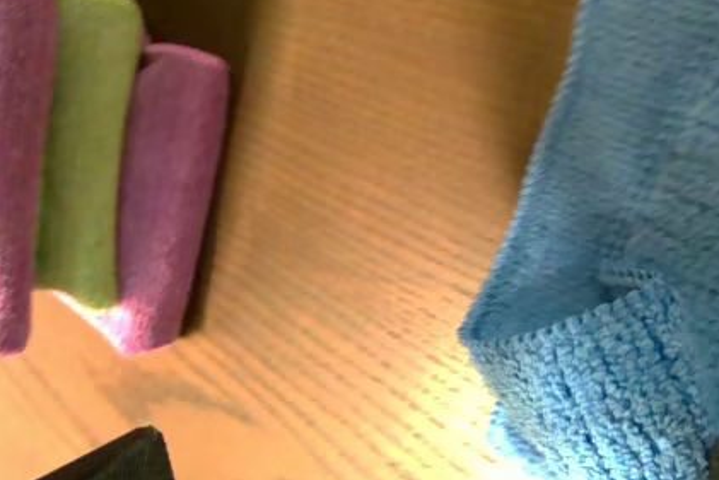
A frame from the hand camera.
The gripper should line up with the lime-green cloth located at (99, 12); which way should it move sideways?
Left
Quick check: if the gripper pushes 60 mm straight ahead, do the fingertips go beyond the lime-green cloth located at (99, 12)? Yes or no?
No
